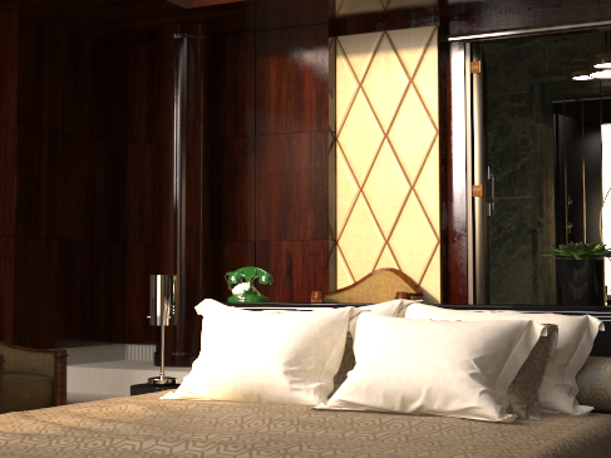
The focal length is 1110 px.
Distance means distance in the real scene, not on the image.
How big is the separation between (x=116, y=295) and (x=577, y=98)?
3403 mm

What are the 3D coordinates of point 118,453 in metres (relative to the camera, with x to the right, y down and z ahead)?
(-0.37, 0.45, 2.22)

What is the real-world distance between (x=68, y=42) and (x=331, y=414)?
4036 mm

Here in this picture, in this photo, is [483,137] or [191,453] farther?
[483,137]

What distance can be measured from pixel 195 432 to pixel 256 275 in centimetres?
167

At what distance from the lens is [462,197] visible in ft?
20.1

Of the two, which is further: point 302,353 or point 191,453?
point 302,353

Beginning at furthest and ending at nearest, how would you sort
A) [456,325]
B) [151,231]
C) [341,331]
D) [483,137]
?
[151,231], [483,137], [341,331], [456,325]

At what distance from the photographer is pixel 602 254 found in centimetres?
351

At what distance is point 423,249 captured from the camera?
19.9 feet

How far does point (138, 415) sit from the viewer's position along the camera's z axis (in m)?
2.87

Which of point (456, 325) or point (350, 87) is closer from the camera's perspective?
point (456, 325)

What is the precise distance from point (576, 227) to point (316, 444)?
5558 millimetres

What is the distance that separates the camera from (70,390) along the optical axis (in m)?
6.09

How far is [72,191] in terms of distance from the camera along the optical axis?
20.5ft

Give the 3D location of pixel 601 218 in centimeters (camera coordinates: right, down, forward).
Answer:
(196, -7, 757)

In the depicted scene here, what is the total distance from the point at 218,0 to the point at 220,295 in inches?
67.5

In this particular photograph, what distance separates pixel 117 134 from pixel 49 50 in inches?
30.6

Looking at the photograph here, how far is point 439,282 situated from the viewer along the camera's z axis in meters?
6.01

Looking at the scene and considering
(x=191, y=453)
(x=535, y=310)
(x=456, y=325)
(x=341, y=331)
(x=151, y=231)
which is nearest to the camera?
(x=191, y=453)

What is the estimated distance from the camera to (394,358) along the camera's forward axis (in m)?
2.95

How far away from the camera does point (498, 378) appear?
2945mm

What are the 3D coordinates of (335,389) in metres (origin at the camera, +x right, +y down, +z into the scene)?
(0.08, 0.46, 3.20)
